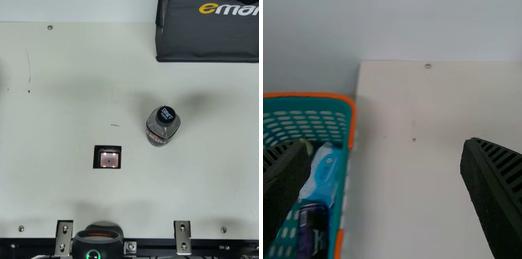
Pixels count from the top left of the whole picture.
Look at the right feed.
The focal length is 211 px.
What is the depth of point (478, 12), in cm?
43.3
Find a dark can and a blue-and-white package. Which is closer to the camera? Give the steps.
Dark can: at (312, 229), depth ≈ 42.1 cm
Blue-and-white package: at (324, 172), depth ≈ 48.5 cm
Compare the depths: 42.1 < 48.5
Closer: dark can
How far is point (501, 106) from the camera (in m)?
0.472
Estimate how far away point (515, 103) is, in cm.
47.7
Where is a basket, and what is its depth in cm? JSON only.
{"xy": [353, 121], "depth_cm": 37.6}
